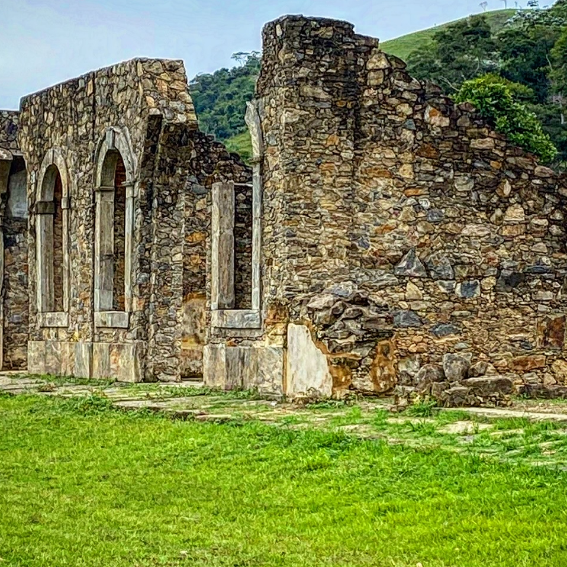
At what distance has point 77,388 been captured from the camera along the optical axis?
671 inches

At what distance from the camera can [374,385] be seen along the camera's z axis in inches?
503

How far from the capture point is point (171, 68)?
18.0m

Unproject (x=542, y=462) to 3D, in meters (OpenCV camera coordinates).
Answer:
(1.63, 1.13, 7.70)

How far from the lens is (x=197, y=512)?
7349mm

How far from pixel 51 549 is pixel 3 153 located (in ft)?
56.1

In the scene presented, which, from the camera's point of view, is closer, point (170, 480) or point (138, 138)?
point (170, 480)

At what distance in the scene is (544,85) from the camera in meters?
65.0

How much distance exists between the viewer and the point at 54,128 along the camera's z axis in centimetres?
2085

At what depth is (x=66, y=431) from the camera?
1142 cm

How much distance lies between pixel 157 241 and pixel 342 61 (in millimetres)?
4578

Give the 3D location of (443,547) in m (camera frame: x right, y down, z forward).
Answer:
(0.79, 1.30, 6.02)

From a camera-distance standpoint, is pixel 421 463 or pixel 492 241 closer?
pixel 421 463

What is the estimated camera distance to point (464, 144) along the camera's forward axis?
47.8 ft

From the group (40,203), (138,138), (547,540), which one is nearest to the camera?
(547,540)

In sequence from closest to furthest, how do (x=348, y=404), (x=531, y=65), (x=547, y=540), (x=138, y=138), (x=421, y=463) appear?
(x=547, y=540) → (x=421, y=463) → (x=348, y=404) → (x=138, y=138) → (x=531, y=65)

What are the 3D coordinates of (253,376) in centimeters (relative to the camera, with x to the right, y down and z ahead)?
(-38, 116, 1529)

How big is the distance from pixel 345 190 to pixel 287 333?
1.94 metres

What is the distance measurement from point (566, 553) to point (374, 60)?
9.74 metres

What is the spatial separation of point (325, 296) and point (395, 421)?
3381 mm

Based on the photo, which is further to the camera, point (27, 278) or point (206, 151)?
point (27, 278)

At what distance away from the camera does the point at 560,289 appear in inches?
565

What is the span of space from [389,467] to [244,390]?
7.32 meters
